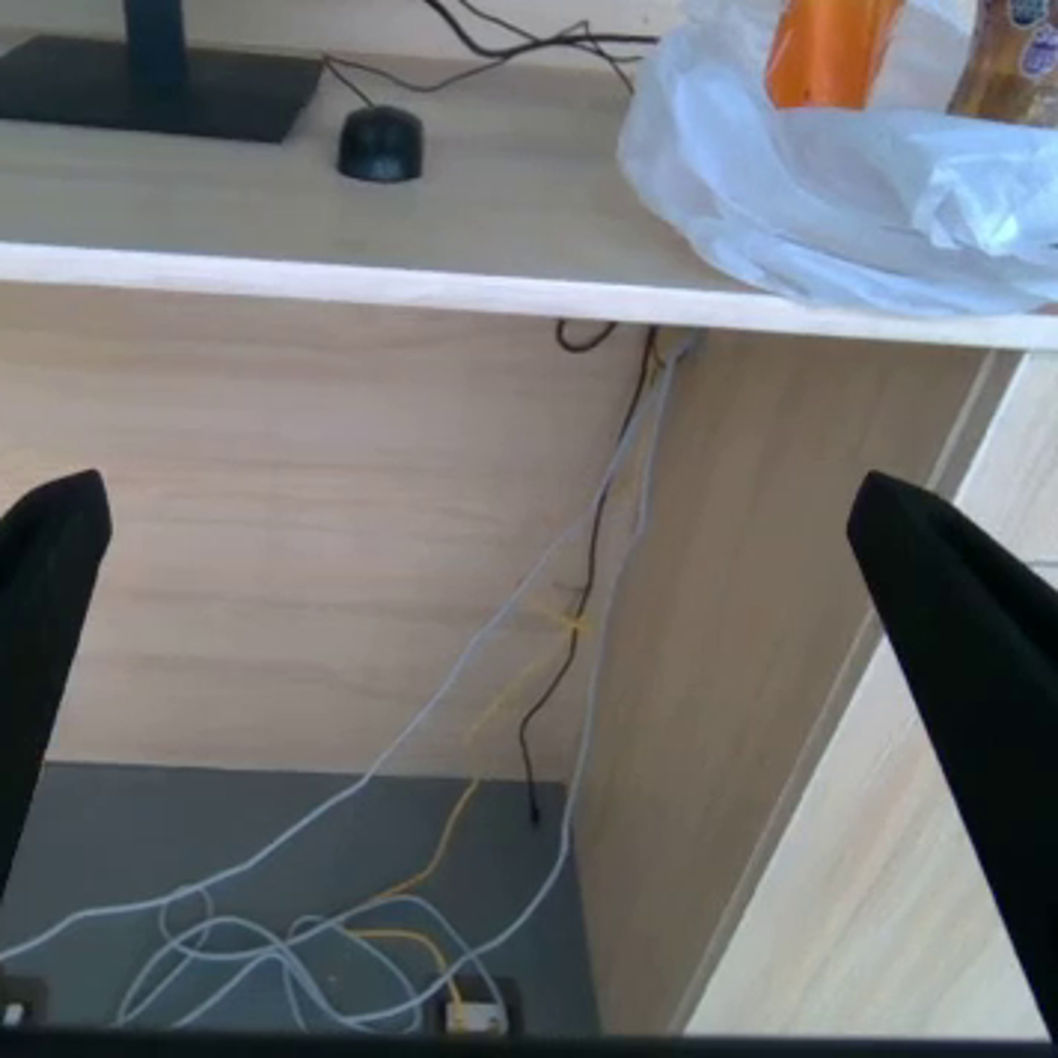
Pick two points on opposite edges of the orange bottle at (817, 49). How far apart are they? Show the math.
Physical size ≈ 5.5 cm
Edges: (774, 49), (884, 49)
Size in pixels = 884 − 774 = 110 px
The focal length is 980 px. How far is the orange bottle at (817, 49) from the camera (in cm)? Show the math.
Depth = focal length × physical size ÷ size in pixels = 980 × 5.5 ÷ 110 = 49.0 cm
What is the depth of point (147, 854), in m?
1.258
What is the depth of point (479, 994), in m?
1.158
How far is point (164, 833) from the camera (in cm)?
127.6
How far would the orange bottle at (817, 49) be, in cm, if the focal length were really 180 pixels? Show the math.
Depth = focal length × physical size ÷ size in pixels = 180 × 5.5 ÷ 110 = 9.0 cm
